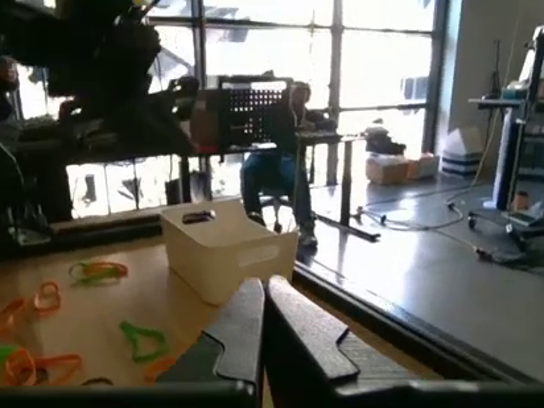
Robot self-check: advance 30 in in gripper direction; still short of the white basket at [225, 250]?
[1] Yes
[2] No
2
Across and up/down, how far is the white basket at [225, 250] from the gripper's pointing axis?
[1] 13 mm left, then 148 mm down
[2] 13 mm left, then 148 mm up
1
